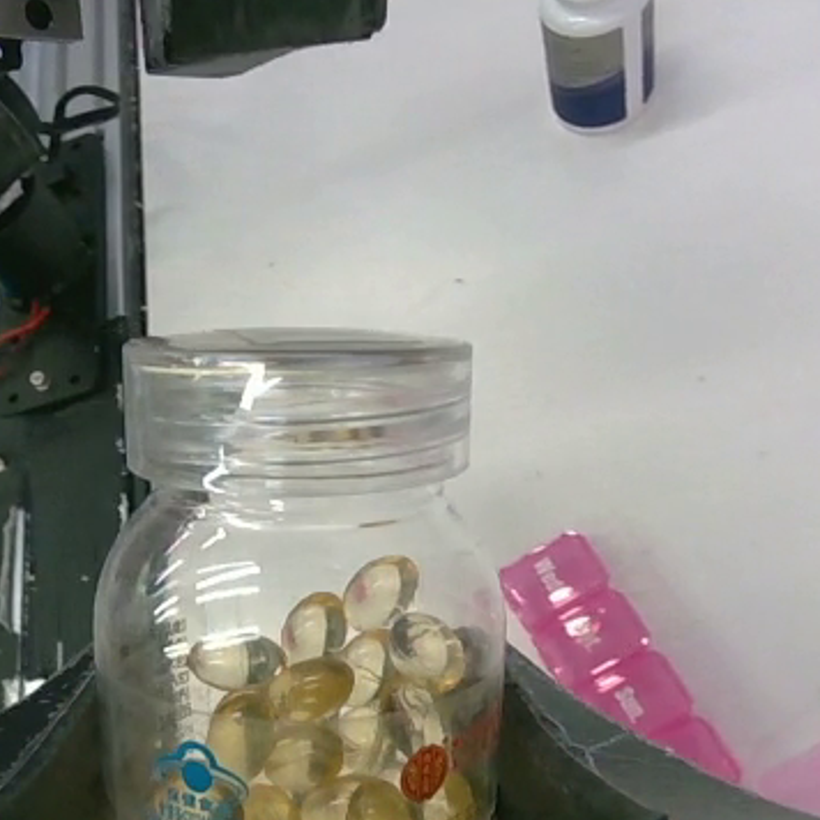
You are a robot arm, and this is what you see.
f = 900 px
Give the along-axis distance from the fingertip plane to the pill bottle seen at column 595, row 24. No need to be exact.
About 0.35 m.
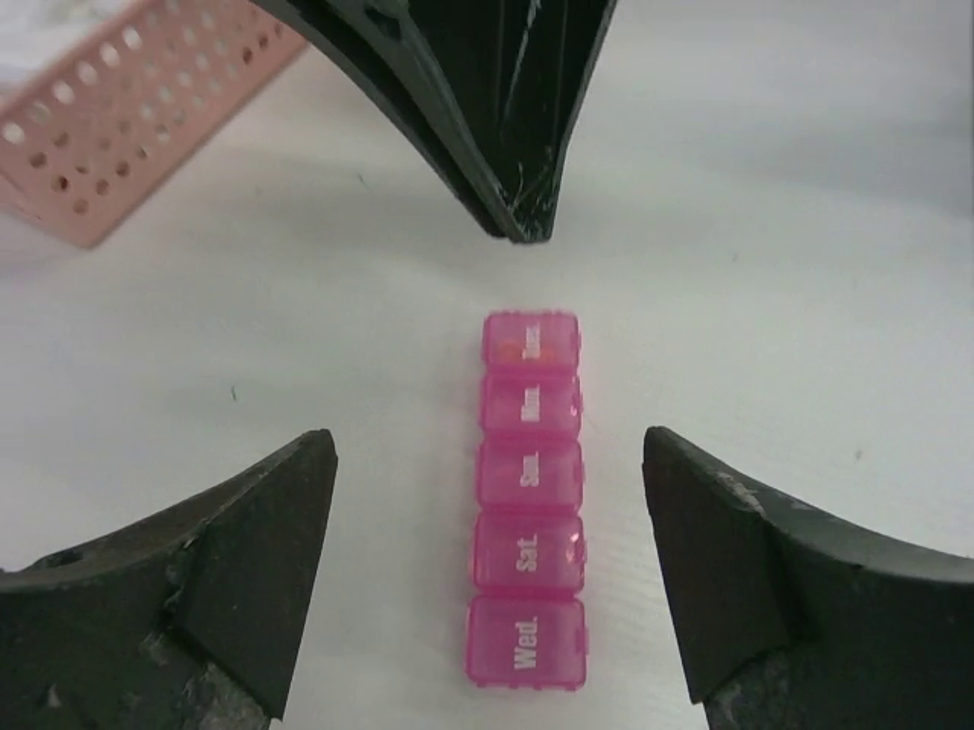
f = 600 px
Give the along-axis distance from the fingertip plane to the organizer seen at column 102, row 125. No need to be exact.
About 0.20 m.
